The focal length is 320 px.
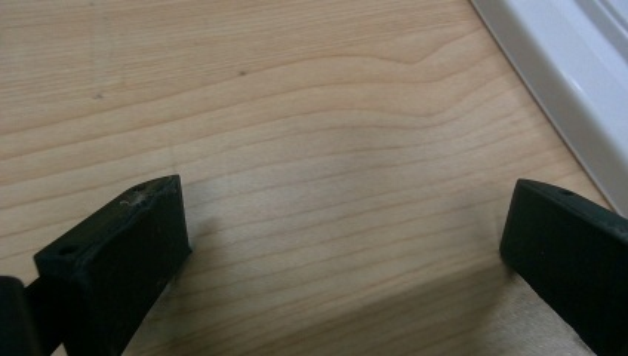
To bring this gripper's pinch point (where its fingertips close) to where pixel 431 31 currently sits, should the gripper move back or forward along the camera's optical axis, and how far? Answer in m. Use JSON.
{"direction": "forward", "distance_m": 0.019}

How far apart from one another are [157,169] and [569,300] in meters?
0.118

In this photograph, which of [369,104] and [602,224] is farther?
[369,104]

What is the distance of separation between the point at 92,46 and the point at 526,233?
0.550 feet

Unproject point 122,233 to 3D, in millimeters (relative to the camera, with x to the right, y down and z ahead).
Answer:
(-37, 11, 61)

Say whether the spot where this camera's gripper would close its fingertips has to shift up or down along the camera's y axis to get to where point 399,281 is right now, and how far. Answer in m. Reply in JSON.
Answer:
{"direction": "down", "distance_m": 0.022}

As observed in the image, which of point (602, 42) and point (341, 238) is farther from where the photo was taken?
point (602, 42)

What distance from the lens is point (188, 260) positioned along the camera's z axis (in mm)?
96

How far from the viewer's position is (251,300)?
0.092 metres

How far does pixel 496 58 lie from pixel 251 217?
11.2 cm

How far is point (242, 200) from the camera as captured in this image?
0.104m

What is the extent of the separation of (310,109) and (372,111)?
0.023 m

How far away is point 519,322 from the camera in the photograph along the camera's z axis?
0.088 meters

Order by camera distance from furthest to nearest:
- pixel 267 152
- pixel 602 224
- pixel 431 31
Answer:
pixel 431 31 > pixel 267 152 > pixel 602 224

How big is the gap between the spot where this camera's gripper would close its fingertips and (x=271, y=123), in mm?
37

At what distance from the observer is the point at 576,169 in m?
0.106

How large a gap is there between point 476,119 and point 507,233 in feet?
0.155

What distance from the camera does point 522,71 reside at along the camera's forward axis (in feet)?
0.403

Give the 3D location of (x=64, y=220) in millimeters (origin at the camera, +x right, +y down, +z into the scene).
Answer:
(-80, 13, 102)

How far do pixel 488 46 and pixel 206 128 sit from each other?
0.377 feet

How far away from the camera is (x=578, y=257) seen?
0.212 ft

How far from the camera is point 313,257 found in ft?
0.315

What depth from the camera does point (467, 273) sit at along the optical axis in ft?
0.306

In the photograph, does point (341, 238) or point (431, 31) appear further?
point (431, 31)

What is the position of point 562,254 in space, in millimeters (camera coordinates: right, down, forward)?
(53, 16, 68)

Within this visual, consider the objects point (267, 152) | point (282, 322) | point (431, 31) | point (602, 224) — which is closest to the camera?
point (602, 224)

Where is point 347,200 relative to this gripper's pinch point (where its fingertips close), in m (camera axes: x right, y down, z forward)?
(0.001, 0.000, -0.010)
